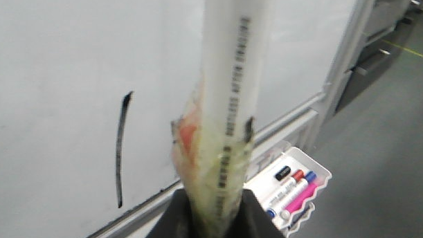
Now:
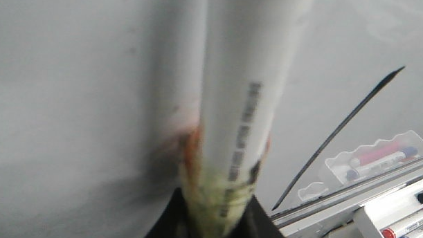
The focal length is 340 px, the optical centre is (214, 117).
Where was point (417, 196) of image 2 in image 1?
[275, 176]
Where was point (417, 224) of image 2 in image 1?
[277, 197]
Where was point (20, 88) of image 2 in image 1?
out of view
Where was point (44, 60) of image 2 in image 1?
out of view
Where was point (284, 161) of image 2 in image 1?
[92, 168]
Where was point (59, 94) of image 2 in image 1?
out of view
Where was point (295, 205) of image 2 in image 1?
[142, 204]
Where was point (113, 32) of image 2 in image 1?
out of view
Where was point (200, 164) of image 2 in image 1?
moved
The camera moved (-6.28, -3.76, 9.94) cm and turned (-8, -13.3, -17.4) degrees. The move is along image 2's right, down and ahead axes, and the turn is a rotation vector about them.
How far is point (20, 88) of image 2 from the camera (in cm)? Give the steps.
Same point in image 1: out of view, so can't triangulate
Estimated depth ≈ 6.3 cm
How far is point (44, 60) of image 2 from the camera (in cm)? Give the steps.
Same point in image 1: out of view, so can't triangulate
Estimated depth ≈ 6.1 cm
